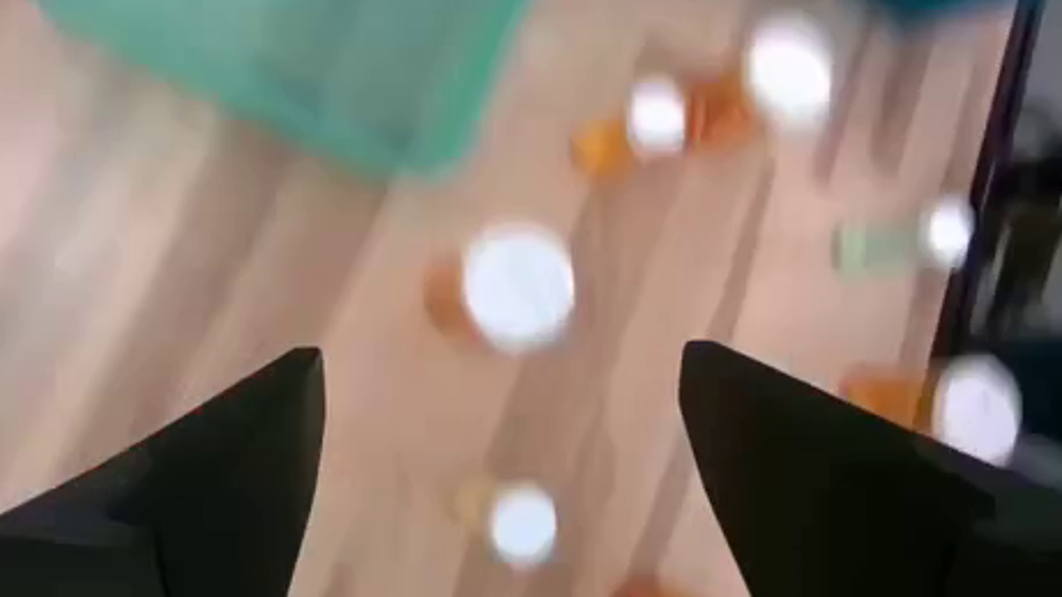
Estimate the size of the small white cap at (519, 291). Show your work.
Physical span ≈ 4.9 cm
Opposite edges: (519, 224), (519, 353)
Apparent span = 353 - 224 = 129 px
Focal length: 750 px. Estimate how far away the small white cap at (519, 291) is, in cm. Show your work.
Distance = focal length × physical span / apparent span = 750 × 4.9 / 129 = 28.5 cm
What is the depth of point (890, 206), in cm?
42.3
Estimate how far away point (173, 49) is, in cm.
31.3
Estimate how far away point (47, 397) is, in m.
0.29
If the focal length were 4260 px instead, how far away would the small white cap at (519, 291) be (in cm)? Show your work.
Distance = focal length × physical span / apparent span = 4260 × 4.9 / 129 = 161.8 cm
